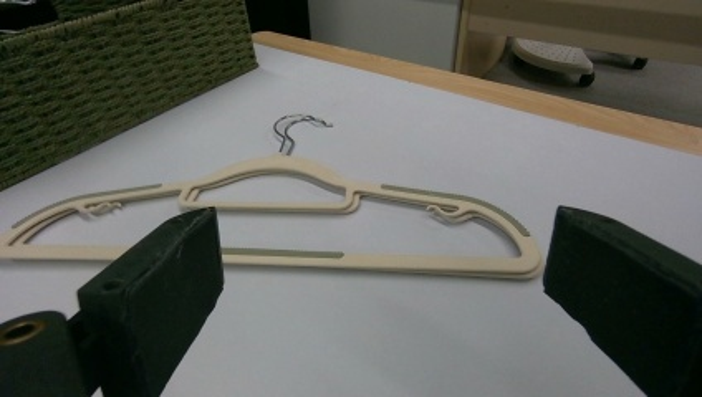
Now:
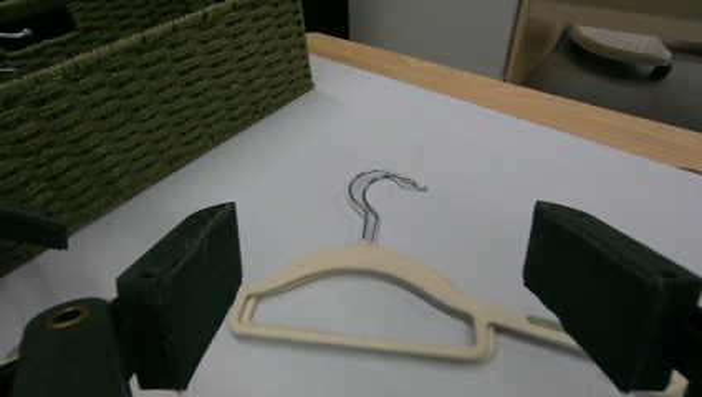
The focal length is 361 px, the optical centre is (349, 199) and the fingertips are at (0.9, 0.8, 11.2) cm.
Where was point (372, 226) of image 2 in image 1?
[289, 147]
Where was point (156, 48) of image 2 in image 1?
[127, 22]
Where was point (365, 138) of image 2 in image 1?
[293, 97]
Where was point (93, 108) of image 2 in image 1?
[77, 63]
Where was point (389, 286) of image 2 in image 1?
[295, 180]
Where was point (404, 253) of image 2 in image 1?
[307, 160]
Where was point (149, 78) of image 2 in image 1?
[121, 44]
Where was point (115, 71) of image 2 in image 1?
[94, 37]
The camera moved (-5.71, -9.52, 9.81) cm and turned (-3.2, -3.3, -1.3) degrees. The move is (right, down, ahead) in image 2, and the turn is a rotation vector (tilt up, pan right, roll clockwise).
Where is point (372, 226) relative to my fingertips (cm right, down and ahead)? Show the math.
Match in image 1: (289, 147)
Lens distortion: small
Corrected for the turn = (289, 147) rotated by (3.2, 3.3, 1.3) degrees = (311, 126)
Disparity in y = 126 − 226 = -100 px
Pixels from centre = 126 − 199 = -73 px
Depth = (focal length × move down − pixels from centre × move ahead) ÷ disparity = (361 × (-9.52) − (-73) × 9.81) ÷ (-100) = (-3436.72 − (-716.13)) ÷ (-100) = -2720.59 ÷ (-100) = 27.2 cm
Right of the camera = (x − centre x) × depth ÷ focal length = (372 − 349) × 27.2 ÷ 361 = 1.7 cm
Down from the camera = (y − centre y) × depth ÷ focal length = (226 − 199) × 27.2 ÷ 361 = 2.0 cm
From the fingertips = (right, down, depth) − fingertips = (1.7, 2.0, 27.2) − (0.9, 0.8, 11.2) = (0.8, 1.2, 16.0) cm
Between the fingers? no
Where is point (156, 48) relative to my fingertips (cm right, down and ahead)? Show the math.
Match in image 1: (127, 22)
Lens distortion: small
Corrected for the turn = (127, 22) rotated by (3.2, 3.3, 1.3) degrees = (153, -2)
Disparity in y = -2 − 48 = -50 px
Pixels from centre = -2 − 199 = -201 px
Depth = (focal length × move down − pixels from centre × move ahead) ÷ disparity = (361 × (-9.52) − (-201) × 9.81) ÷ (-50) = (-3436.72 − (-1971.81)) ÷ (-50) = -1464.91 ÷ (-50) = 29.3 cm
Right of the camera ≈ -15.8 cm
Down from the camera ≈ -12.4 cm
From the fingertips = (right, down, depth) − fingertips = (-15.8, -12.4, 29.3) − (0.9, 0.8, 11.2) = (-16.7, -13.2, 18.1) cm
Between the fingers? no
